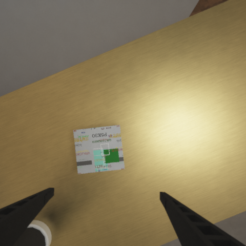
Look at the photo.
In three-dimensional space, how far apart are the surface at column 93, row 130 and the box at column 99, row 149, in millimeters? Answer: 48 millimeters.
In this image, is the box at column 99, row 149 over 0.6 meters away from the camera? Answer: No.
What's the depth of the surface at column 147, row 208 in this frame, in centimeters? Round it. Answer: 42 centimeters.
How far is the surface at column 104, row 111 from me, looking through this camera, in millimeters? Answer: 421 millimeters.
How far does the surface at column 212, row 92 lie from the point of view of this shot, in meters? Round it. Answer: 0.42 meters.
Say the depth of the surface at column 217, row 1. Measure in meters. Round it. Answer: 1.38 meters.
